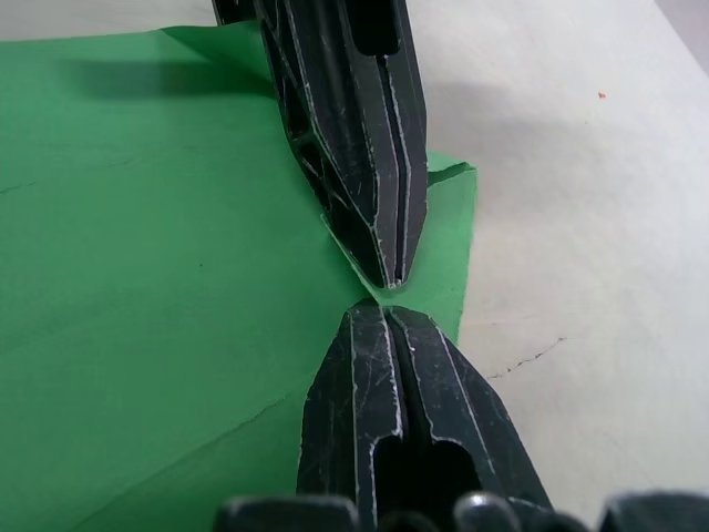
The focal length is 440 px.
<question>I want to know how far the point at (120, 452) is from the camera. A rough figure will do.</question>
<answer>8 cm from the camera.</answer>
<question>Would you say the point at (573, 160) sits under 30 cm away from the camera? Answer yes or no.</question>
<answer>yes</answer>
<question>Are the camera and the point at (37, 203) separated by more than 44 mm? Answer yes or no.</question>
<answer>yes</answer>
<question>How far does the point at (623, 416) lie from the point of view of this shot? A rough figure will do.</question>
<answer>I'd estimate 12 cm.</answer>
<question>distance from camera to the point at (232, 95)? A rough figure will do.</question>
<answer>Approximately 12 cm.</answer>
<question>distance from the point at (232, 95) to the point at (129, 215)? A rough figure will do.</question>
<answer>Best guess: 5 cm.</answer>
